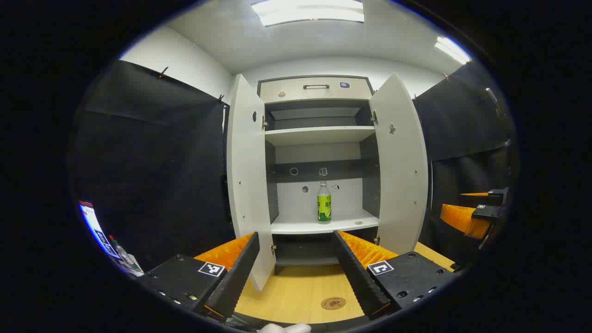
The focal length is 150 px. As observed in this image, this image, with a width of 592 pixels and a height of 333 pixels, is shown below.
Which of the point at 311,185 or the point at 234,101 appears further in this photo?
the point at 311,185

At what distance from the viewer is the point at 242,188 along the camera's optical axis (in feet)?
1.132

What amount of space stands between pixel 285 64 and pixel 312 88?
168.3cm

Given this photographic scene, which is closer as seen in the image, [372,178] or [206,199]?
[372,178]

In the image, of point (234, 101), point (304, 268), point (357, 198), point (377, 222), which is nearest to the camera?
point (234, 101)

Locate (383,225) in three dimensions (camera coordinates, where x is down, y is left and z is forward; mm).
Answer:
(252, -335, 488)

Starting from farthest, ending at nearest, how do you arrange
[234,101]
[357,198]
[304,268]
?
[357,198] > [304,268] > [234,101]

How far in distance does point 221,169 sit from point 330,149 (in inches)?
34.23

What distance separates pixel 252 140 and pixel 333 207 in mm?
611

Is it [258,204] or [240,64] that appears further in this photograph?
[240,64]

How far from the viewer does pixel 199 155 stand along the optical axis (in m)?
0.887

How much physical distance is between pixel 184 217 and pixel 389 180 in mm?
1148

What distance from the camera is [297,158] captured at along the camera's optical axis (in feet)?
2.639

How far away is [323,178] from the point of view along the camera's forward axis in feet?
2.636

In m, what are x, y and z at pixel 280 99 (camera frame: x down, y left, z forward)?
(-0.328, 0.075, 0.558)

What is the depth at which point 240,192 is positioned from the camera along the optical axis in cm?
33.2

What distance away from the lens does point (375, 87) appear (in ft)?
4.997

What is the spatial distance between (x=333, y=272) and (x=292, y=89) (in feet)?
3.306

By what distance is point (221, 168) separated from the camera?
1106mm

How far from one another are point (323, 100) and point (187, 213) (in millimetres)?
1086

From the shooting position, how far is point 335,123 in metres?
0.798

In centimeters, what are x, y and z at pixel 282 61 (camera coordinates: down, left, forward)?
(-176.0, 23.4, 160.7)

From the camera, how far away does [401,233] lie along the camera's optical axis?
35.2cm
